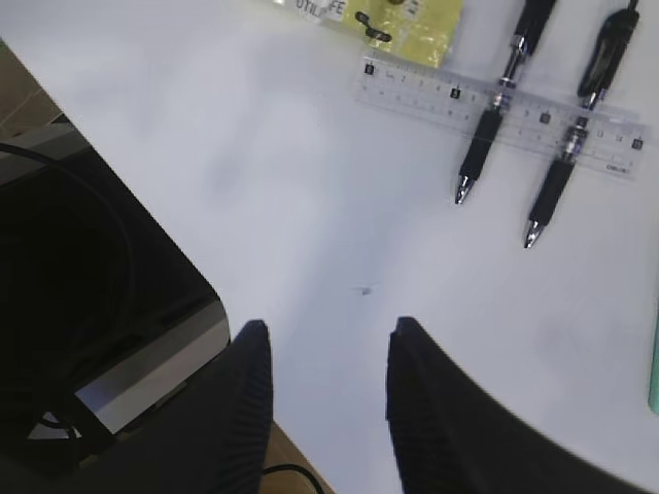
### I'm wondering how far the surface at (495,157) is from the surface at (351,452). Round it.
roughly 8 inches

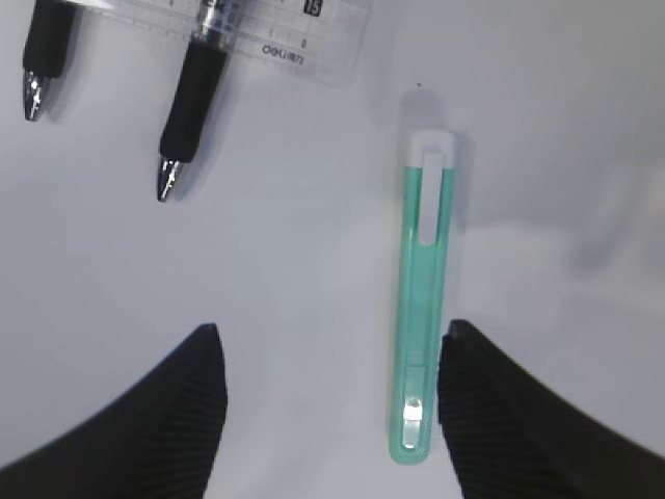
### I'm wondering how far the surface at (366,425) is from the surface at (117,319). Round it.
roughly 4 inches

